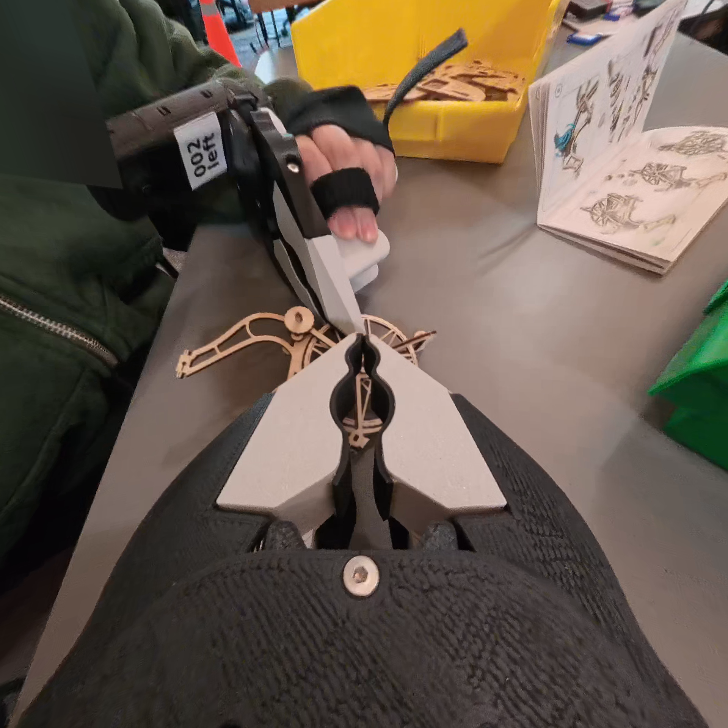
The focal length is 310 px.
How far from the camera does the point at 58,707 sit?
41mm

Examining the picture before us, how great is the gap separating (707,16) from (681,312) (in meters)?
0.520

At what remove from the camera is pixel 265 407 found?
9.1cm

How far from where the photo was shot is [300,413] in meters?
0.089

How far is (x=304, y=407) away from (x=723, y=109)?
0.467 metres

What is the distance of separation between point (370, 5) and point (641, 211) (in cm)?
36.6

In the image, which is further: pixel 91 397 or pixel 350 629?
pixel 91 397

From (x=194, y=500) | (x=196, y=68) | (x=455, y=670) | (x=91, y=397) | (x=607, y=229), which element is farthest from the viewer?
(x=196, y=68)

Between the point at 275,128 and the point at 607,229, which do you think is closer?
the point at 275,128

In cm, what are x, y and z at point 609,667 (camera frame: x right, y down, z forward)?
(3.3, 4.1, 4.1)

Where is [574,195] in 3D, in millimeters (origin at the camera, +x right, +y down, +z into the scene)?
(169, -136, 246)

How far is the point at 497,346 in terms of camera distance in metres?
0.191

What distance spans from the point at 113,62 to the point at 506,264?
1.151 ft

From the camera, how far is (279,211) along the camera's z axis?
0.581 ft

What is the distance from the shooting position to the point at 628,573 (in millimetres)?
127

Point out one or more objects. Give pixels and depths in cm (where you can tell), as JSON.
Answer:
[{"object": "open instruction booklet", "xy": [630, 204], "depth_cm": 22.4}, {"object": "yellow bin", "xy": [453, 126], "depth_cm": 26.3}, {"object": "wooden model", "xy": [236, 342]}, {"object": "green bin", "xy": [701, 394], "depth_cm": 11.9}, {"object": "spoked wheel", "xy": [384, 334]}, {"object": "grey table", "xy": [512, 315], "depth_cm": 20.1}]

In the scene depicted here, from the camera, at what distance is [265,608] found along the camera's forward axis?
4.7 centimetres

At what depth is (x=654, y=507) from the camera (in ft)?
0.449
